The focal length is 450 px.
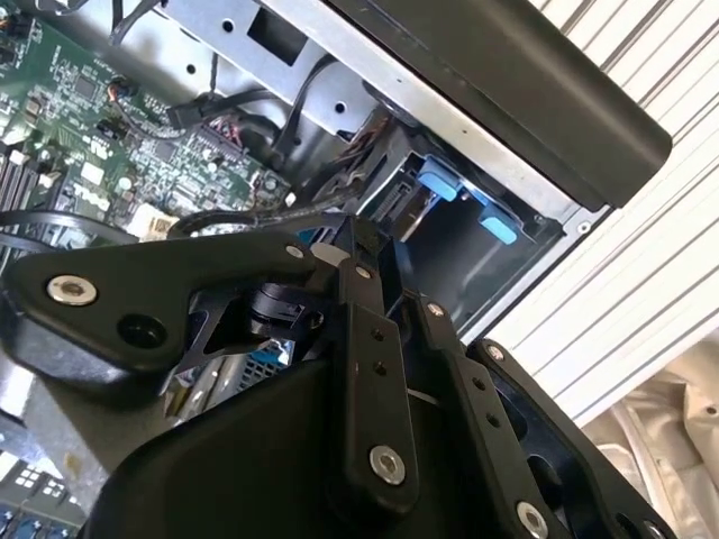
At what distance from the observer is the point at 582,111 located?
0.488 feet

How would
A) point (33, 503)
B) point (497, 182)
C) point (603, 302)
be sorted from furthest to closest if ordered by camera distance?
point (603, 302)
point (33, 503)
point (497, 182)

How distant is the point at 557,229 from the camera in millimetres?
175

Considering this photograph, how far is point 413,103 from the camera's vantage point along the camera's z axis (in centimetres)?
14.7

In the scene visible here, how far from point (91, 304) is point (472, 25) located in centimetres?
13.1

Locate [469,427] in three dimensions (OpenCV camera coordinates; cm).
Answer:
(2.0, 2.8, 7.9)

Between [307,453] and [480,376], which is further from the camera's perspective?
[480,376]

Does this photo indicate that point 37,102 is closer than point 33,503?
Yes

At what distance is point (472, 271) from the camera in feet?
0.749

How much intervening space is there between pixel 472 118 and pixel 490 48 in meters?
0.022

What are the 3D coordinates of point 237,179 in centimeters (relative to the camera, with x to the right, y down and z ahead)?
(-8.5, -6.3, 31.2)

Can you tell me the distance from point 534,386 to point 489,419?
29 millimetres

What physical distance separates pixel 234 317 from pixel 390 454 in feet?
0.171

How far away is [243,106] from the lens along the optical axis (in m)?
0.289

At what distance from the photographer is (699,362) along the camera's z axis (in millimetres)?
720

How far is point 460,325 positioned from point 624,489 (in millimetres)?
125

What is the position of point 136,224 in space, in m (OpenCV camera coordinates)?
(-0.160, -0.032, 0.319)

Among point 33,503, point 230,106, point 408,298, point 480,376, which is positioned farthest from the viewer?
point 33,503

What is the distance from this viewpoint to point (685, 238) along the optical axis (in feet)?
1.173

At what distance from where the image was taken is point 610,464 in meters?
0.091

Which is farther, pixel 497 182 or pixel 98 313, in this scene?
pixel 497 182

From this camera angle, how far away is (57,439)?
0.204 feet

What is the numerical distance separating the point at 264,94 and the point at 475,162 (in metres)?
0.174
